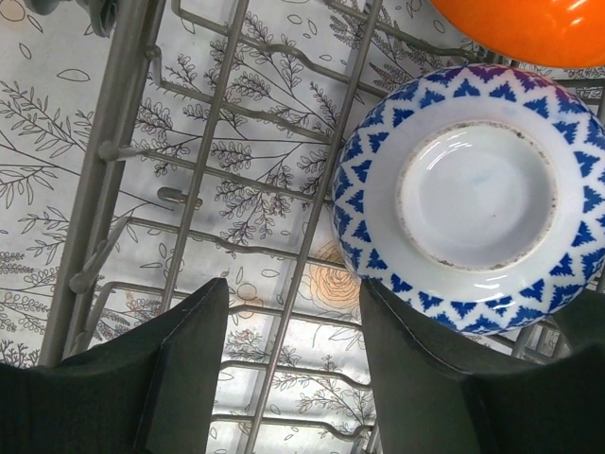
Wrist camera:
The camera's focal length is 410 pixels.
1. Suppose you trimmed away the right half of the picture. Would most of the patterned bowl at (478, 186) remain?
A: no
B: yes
A
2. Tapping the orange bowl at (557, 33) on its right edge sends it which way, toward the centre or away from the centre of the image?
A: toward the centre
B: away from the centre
A
